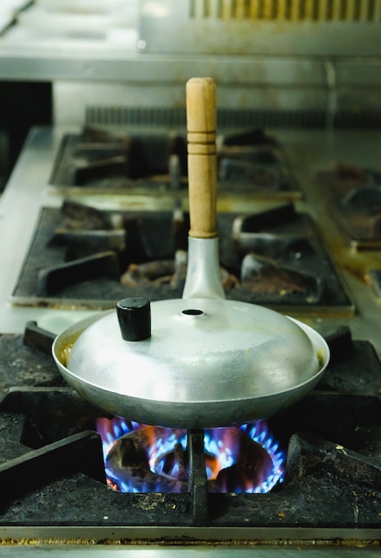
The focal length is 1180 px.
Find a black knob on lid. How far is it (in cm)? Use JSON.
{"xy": [134, 318], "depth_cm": 70.7}
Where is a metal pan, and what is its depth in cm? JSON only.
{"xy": [192, 330], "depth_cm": 72.5}
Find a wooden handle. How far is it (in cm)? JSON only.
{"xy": [201, 156], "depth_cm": 78.1}
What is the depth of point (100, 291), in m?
0.965
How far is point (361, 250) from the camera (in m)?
1.086
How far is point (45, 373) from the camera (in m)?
0.814
